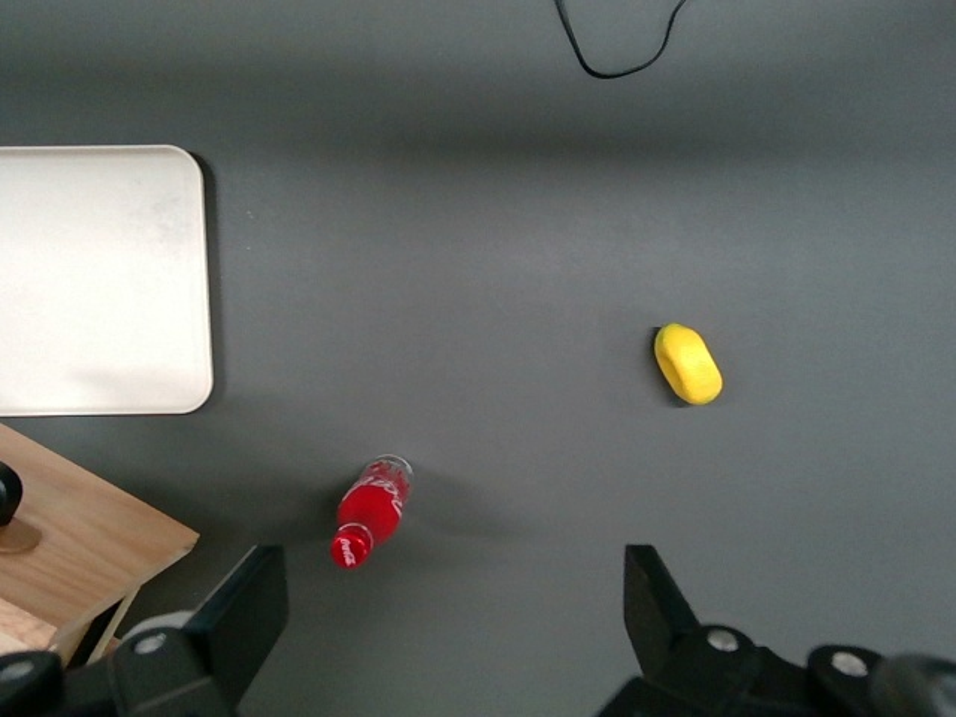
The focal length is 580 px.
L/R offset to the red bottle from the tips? 8.4 centimetres left.
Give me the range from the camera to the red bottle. 46.5 centimetres.
